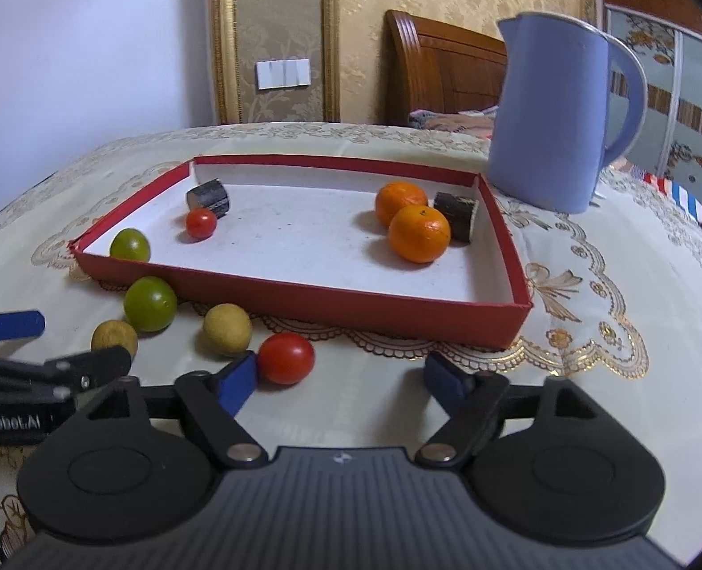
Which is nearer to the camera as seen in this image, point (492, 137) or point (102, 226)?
point (102, 226)

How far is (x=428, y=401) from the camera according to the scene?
0.148 metres

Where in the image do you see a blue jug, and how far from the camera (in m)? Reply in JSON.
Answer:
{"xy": [550, 114], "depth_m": 0.272}

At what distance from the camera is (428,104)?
3.504 feet

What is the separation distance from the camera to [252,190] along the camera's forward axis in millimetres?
324

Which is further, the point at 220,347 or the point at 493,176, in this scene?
the point at 493,176

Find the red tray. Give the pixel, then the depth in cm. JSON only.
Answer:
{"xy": [306, 301], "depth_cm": 16.8}

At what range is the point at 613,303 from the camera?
7.74 inches

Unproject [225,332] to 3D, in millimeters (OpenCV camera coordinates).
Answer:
(-62, 24, 156)

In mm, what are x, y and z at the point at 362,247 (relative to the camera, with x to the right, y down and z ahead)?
(9, -27, 243)

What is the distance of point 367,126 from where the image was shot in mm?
568

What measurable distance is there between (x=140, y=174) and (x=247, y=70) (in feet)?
1.950

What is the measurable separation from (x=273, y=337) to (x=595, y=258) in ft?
0.917

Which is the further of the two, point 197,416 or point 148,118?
point 148,118

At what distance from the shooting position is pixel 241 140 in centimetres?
49.0

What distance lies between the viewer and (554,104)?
10.39 inches

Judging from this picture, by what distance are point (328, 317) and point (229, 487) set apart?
0.130 m

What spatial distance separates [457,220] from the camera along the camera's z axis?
0.776ft

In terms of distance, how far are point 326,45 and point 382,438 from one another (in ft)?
3.599

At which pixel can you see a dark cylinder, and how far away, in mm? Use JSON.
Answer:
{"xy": [209, 197], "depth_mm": 257}
